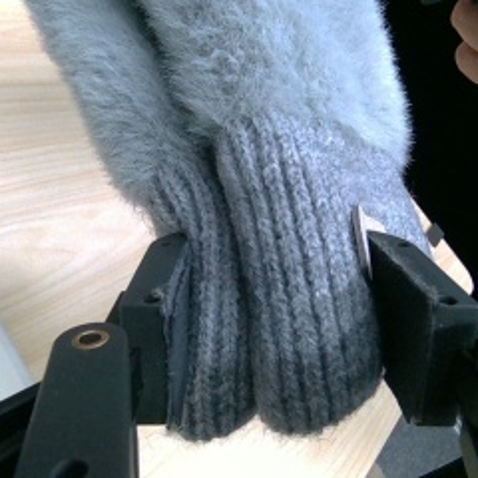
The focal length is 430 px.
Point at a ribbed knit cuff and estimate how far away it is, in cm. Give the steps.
Position in the image: (295, 174)
Endpoints: (306, 123), (353, 408)
Size in the image = sqrt((353 - 306)^2 + (408 - 123)^2) = 289 px
True size: about 6.0 cm
Depth = focal length * true size / size in the image = 430 * 6.0 / 289 = 8.9 cm
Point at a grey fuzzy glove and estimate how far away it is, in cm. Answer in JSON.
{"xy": [96, 34], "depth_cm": 10.1}
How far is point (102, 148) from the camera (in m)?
0.100
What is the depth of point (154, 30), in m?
0.101
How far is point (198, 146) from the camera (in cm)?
10.0
